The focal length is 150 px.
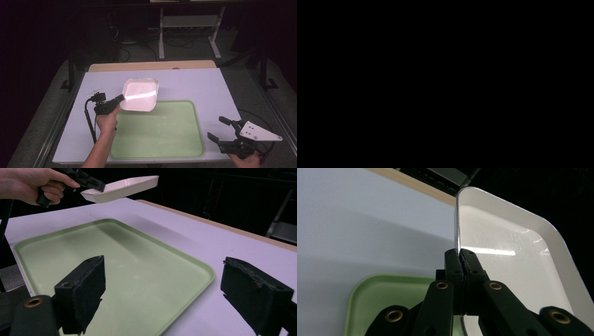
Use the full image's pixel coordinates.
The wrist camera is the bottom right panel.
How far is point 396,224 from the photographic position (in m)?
0.269

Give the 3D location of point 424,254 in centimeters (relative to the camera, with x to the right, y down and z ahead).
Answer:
(-3.7, 0.4, 26.6)

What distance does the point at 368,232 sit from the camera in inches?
8.97

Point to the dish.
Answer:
[507,255]

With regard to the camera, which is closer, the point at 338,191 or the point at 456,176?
the point at 338,191

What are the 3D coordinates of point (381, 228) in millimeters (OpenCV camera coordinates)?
(-104, -38, 246)

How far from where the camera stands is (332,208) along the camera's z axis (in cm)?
21.7

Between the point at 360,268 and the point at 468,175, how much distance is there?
5.597 ft

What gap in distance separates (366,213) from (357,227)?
3.8 centimetres

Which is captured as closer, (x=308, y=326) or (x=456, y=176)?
(x=308, y=326)

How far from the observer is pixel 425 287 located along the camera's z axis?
22.1cm

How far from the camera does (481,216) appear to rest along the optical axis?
0.622 feet

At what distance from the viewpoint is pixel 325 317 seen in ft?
0.477

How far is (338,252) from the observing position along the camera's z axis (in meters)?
0.187

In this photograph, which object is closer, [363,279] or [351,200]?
[363,279]

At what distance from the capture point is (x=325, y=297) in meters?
0.154

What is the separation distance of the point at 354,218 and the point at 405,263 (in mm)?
103

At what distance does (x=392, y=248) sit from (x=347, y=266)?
0.218 ft
